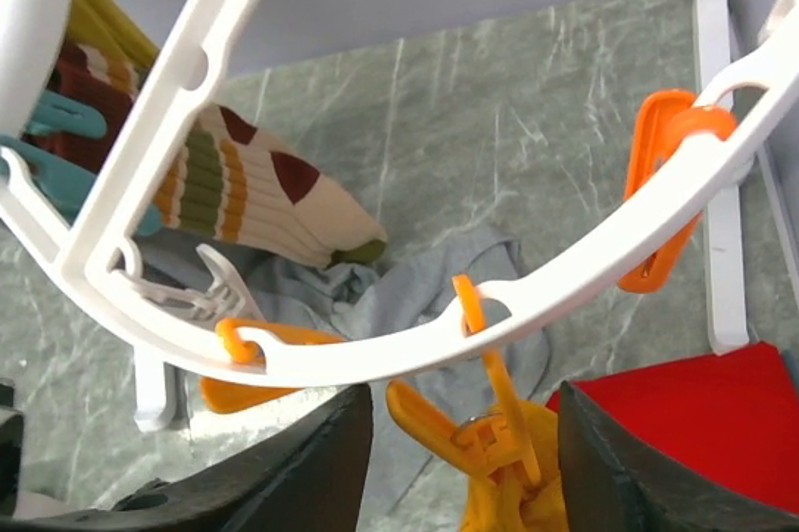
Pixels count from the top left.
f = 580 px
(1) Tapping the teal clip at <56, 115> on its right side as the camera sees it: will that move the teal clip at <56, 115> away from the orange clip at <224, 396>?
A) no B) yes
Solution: B) yes
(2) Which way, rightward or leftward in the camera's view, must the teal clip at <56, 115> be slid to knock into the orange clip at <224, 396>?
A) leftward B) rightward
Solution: B) rightward
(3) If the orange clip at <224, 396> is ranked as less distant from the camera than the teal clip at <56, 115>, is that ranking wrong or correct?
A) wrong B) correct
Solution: B) correct
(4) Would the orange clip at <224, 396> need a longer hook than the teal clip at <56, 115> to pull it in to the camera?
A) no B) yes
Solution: A) no
